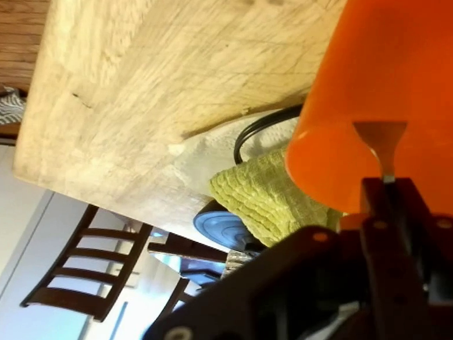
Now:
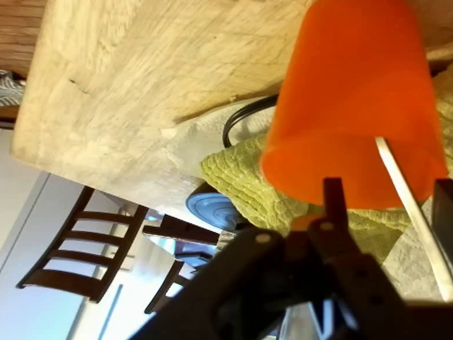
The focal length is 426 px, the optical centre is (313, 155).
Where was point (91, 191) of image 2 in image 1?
[94, 209]
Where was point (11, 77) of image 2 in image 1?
[17, 94]
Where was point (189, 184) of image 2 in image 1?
[197, 202]
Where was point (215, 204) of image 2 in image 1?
[224, 223]
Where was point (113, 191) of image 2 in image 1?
[118, 209]
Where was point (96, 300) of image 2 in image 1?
[101, 319]
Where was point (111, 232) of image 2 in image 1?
[116, 248]
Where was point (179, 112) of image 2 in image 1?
[187, 126]
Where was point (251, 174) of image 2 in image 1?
[264, 192]
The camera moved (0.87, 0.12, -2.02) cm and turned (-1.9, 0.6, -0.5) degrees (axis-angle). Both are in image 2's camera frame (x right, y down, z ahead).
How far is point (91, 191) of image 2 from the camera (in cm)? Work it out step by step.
Same point in image 1: (94, 209)
Lens distortion: small
Without the rotation = (94, 209) rotated by (1.9, -0.6, 0.5) degrees = (89, 193)
Disparity in x = 89 - 91 = -2 px, too small to triangulate
Depth ≈ 192.3 cm
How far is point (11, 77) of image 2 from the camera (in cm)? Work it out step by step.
Same point in image 1: (17, 94)
Lens distortion: small
Without the rotation = (17, 94) rotated by (1.9, -0.6, 0.5) degrees = (9, 76)
Disparity in x = 9 - 11 = -2 px, too small to triangulate
Depth ≈ 216.6 cm
